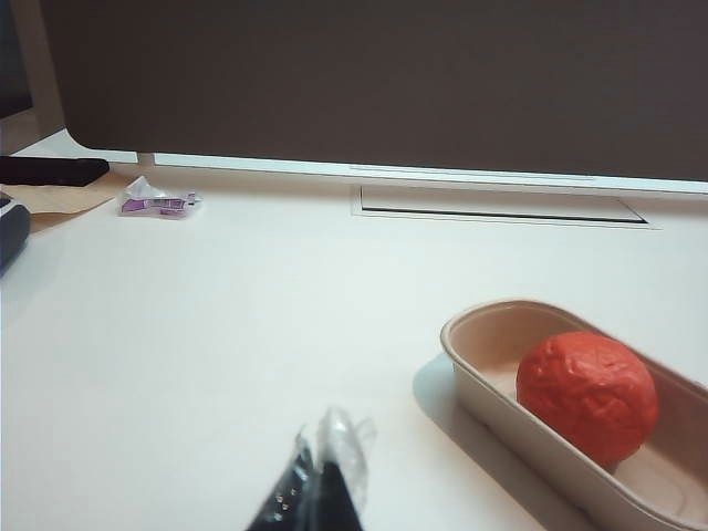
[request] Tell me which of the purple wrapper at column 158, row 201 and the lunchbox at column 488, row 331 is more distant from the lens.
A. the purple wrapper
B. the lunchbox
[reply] A
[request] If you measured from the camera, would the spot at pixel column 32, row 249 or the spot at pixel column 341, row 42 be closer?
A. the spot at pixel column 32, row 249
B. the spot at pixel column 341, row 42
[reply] A
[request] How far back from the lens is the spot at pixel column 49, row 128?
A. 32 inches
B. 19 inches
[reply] A
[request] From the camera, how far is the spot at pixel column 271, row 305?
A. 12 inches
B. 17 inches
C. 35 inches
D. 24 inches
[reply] B
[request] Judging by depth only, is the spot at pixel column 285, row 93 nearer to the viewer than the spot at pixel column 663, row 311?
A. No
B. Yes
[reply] A
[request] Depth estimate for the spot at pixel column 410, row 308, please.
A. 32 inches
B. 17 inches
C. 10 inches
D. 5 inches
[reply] B
